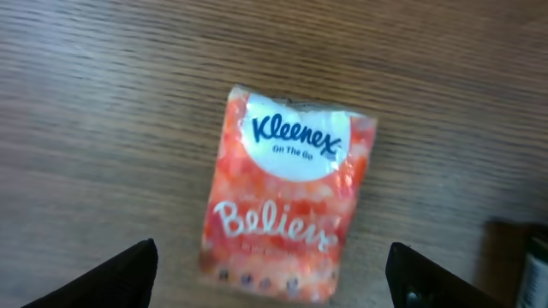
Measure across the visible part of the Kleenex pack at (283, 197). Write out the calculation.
Real size: about 5.0 cm
Edges: (213, 181), (353, 213)
Apparent size = sqrt((353 - 213)^2 + (213 - 181)^2) = 144 px
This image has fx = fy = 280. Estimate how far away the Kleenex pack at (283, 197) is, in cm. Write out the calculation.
Distance from the camera = focal length * real size / apparent size = 280 * 5.0 / 144 = 9.7 cm
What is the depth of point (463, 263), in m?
0.132
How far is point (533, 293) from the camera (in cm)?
12.5
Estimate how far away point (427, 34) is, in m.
0.117
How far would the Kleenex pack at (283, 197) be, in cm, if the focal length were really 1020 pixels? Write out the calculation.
Distance from the camera = focal length * real size / apparent size = 1020 * 5.0 / 144 = 35.4 cm
